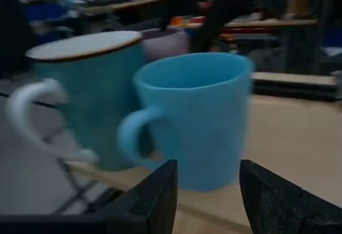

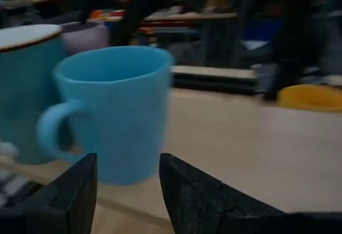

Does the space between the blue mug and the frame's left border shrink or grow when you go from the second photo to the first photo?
grow
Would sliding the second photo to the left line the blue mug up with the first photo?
no
